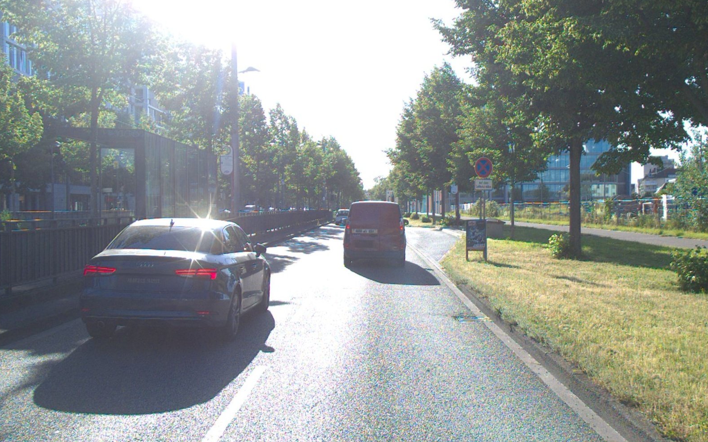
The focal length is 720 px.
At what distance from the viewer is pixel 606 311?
956 centimetres

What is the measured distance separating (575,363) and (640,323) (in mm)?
2240

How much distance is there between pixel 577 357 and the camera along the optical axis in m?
7.01

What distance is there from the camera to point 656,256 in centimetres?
2211

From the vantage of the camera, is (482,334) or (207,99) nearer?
(482,334)

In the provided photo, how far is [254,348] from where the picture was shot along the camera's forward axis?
8214mm

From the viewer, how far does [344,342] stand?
877cm

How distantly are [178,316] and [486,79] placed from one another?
19313mm

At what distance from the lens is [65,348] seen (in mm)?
8130

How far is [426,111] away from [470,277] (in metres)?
38.8

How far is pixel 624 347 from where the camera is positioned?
23.6 feet

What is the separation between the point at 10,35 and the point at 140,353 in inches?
354

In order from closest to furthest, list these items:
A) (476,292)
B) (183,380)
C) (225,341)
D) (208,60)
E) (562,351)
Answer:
(183,380)
(562,351)
(225,341)
(476,292)
(208,60)

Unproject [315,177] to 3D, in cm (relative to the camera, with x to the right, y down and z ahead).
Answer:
(-346, -374, 6514)

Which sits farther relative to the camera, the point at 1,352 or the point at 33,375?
the point at 1,352

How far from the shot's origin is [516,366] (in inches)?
290

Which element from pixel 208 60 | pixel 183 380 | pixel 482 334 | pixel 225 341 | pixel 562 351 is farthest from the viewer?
pixel 208 60

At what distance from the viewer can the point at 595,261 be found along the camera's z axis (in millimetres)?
21154

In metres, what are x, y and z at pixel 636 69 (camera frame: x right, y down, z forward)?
(6.01, -3.08, 15.13)

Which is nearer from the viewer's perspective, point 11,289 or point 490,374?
point 490,374

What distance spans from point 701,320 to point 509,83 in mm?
15676

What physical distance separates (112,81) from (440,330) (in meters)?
8.66

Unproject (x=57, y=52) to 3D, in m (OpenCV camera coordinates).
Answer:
(-5.61, -3.04, 13.84)
